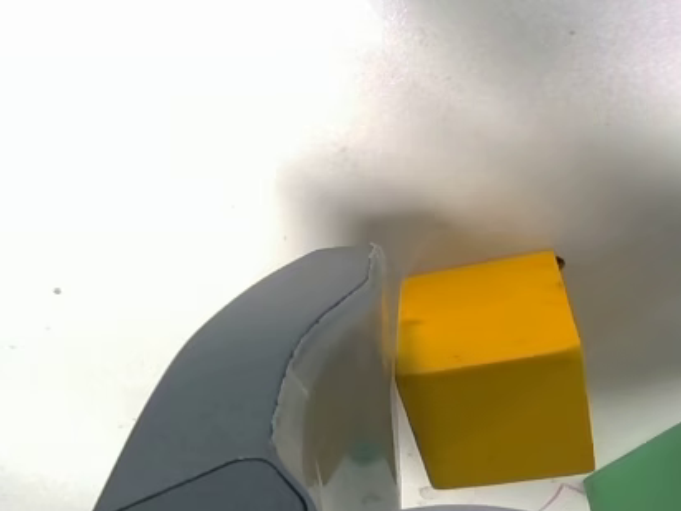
Q1. Give me the depth of the yellow cube at (493, 369).
a) 0.280 meters
b) 0.132 meters
A1. b

Q2. Work out how far the green cube at (675, 490) is from the yellow cube at (493, 369).
a) 0.042 meters
b) 0.090 meters
A2. b

Q3. which of the green cube at (675, 490) and the spot at pixel (141, 381) does the camera see from farther away
a) the green cube at (675, 490)
b) the spot at pixel (141, 381)
A3. b

Q4. For this image, determine the depth of the spot at pixel (109, 455).
a) 0.224 meters
b) 0.106 meters
c) 0.470 meters
A4. a

Q5. Report the depth value at the spot at pixel (75, 417).
a) 0.138 meters
b) 0.338 meters
c) 0.216 meters
d) 0.088 meters
A5. c

Q6. From the camera, how far is the spot at pixel (209, 169)?
a) 0.620 meters
b) 0.318 meters
c) 0.163 meters
A6. c

